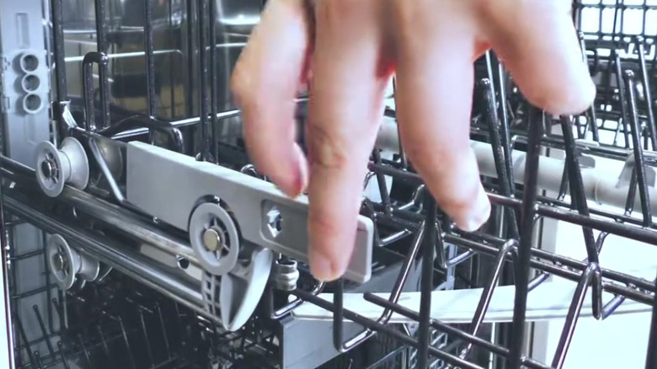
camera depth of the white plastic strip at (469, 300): 57.8 centimeters
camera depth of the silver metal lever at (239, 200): 50.8 centimeters
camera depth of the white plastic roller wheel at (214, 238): 52.0 centimeters
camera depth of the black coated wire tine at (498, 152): 59.0 centimeters
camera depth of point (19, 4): 70.0 centimeters
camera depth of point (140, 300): 74.7 centimeters
